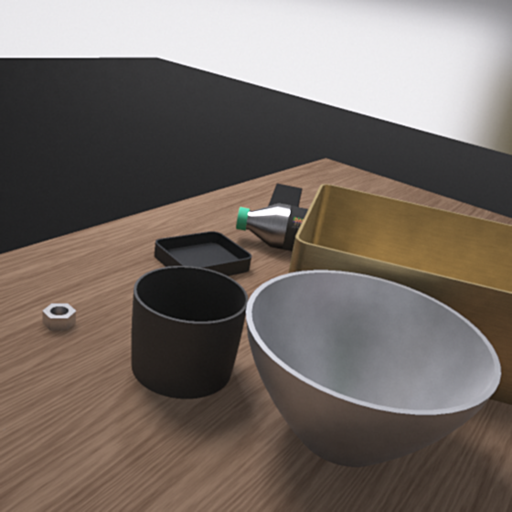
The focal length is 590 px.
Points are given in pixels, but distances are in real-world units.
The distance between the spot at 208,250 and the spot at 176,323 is 29.8cm.
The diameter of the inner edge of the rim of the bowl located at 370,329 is 17.9cm.
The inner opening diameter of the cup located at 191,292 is 9.1cm.
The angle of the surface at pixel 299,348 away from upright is 34°.
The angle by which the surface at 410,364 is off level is 59°.
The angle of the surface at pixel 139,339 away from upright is 3°.
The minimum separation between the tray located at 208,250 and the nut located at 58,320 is 14.3cm.
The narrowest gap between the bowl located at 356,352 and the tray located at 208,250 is 18.1cm.
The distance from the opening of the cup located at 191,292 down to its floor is 7.1cm.
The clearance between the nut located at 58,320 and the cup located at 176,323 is 6.9cm.
